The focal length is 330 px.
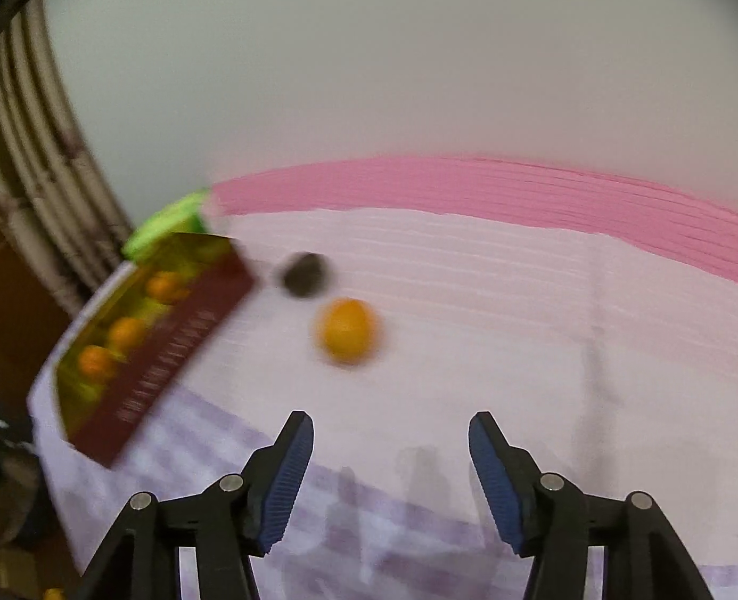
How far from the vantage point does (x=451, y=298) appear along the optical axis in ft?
0.75

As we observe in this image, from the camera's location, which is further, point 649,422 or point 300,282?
point 300,282

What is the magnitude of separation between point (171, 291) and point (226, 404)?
187 millimetres

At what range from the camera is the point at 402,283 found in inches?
9.92

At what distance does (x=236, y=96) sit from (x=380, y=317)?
50.8 cm

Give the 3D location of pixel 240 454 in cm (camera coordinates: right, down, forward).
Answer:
(-8.1, 9.2, 17.6)

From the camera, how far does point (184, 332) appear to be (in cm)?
23.7

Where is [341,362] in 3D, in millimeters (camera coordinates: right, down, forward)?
(-18, 40, 211)

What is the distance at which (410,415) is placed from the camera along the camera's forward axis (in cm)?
17.2

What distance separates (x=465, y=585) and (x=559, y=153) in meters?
0.44

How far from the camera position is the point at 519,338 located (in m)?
0.19

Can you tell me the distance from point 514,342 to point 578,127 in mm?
307

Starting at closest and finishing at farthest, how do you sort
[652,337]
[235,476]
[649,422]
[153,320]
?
[235,476] < [649,422] < [652,337] < [153,320]

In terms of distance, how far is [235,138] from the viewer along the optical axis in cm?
54.2

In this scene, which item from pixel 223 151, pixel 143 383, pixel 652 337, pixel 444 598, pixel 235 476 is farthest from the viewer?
pixel 223 151

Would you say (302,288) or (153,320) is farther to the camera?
(153,320)

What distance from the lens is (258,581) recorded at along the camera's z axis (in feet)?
0.38

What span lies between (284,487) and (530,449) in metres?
0.12

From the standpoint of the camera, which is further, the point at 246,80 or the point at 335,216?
the point at 246,80

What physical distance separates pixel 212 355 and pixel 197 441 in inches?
3.12

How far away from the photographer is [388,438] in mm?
165

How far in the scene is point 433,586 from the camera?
4.04 inches

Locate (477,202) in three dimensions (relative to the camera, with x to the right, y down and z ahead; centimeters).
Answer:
(11.0, -10.2, 31.7)
